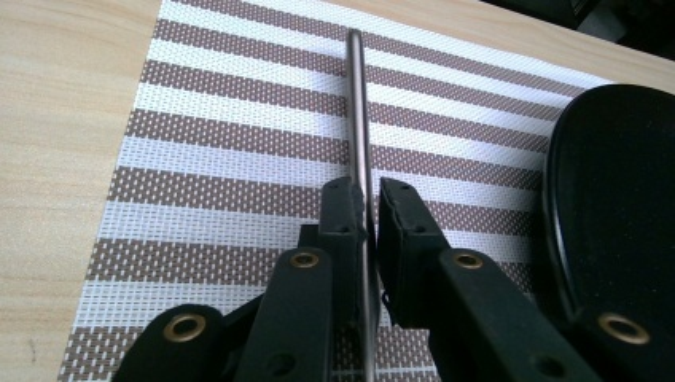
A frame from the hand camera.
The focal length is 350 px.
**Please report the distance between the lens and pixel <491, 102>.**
17.4 cm

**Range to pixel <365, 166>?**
10.7 cm

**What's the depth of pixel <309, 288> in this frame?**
6.2 cm

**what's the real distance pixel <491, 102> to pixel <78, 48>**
17.6 cm

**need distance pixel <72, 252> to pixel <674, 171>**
25.1 cm

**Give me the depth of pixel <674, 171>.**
17.0 cm

